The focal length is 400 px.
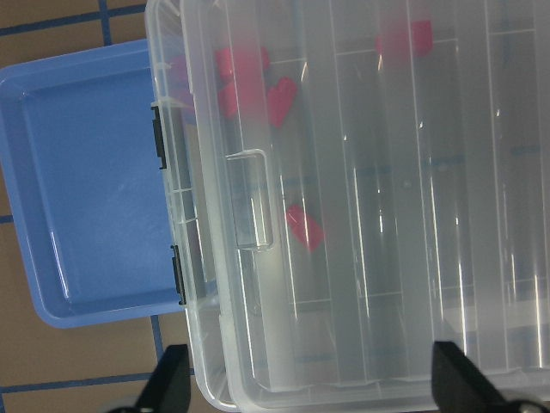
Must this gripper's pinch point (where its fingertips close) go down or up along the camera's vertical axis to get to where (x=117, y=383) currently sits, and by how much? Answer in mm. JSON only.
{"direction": "down", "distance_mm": 182}

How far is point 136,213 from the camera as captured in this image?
516 millimetres

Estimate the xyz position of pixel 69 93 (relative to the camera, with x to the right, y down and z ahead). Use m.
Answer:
(-0.263, -0.145, 0.504)

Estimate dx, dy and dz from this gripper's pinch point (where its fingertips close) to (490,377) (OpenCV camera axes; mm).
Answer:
(135, 60, 115)

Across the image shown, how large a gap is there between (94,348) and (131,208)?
0.658 ft

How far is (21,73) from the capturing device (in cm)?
48.1

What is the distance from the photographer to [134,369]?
0.54 meters

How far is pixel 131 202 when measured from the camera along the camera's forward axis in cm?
51.5

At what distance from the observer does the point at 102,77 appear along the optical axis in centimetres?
49.8

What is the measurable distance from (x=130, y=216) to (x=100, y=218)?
0.04 metres

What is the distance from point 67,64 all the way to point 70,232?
21.1 centimetres

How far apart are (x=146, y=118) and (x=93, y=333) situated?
296 millimetres

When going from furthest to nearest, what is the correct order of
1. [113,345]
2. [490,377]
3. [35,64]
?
[113,345] > [35,64] > [490,377]

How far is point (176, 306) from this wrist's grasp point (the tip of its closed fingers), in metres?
0.38

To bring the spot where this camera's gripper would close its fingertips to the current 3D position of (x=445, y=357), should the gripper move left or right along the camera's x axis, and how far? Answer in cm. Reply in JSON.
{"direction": "right", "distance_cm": 4.4}

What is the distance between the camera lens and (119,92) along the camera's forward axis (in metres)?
0.50

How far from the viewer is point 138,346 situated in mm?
536

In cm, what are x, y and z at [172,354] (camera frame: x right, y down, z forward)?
(-3.6, 5.0, 13.6)

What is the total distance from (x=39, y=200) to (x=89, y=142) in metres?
0.10

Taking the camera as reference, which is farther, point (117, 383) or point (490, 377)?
point (117, 383)

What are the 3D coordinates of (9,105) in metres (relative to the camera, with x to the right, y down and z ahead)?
(-0.333, -0.128, 0.494)

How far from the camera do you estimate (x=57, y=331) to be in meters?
0.54

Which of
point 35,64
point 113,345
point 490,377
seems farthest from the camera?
point 113,345

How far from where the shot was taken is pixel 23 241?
50.3cm

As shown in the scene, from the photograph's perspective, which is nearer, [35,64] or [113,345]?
[35,64]

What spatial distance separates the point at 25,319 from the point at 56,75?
32.6 centimetres

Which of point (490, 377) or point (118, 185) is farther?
point (118, 185)
